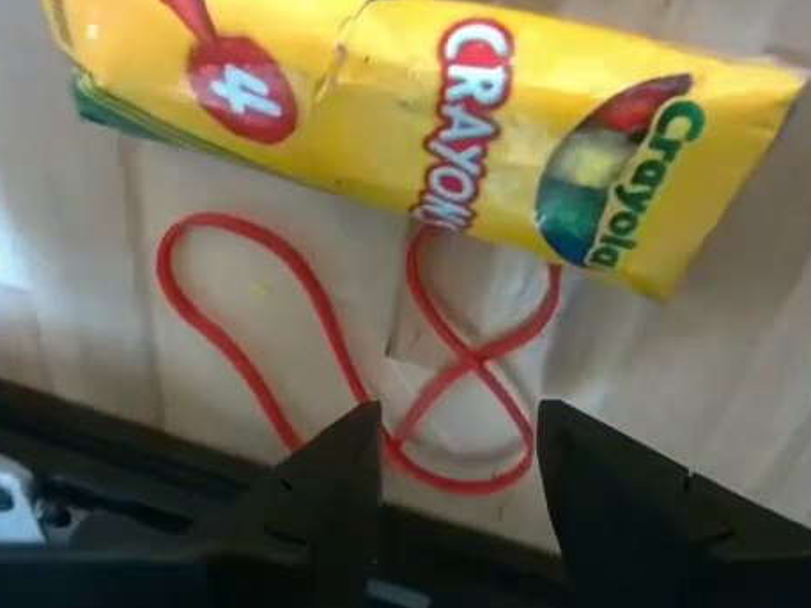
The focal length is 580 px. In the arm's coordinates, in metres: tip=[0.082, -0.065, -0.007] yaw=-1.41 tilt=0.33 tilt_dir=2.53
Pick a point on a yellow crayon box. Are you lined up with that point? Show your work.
Yellow crayon box: pixel (424, 130)
Spot straight below the gripper: (469, 395)
Gap right in the picture ≈ -0.005 m
Gap up in the picture ≈ 0.058 m
Picture right, in the arm's axes = (cos(yaw), sin(yaw)) = (cos(-1.41), sin(-1.41)) = (0.160, -0.987)
Picture up, in the arm's axes = (-sin(yaw), cos(yaw)) = (0.987, 0.160)
Move = gap right * picture right + gap up * picture up = -0.005 * (0.160, -0.987) + 0.058 * (0.987, 0.160) = (0.056, 0.014) m
Target = tip + move = (0.082, -0.065) + (0.056, 0.014) = (0.138, -0.051) m
Length of the move = sqrt(0.056^2 + 0.014^2) = 0.058 m
Lined up (within 0.02 m)? 0.058 >= 0.02, so no
